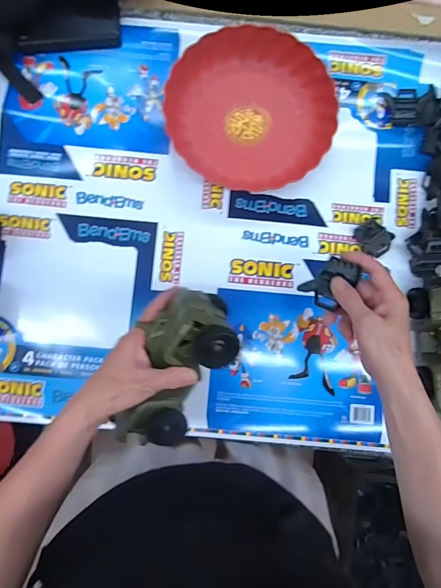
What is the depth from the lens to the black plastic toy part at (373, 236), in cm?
54.4
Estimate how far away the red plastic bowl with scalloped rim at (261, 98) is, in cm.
54.0
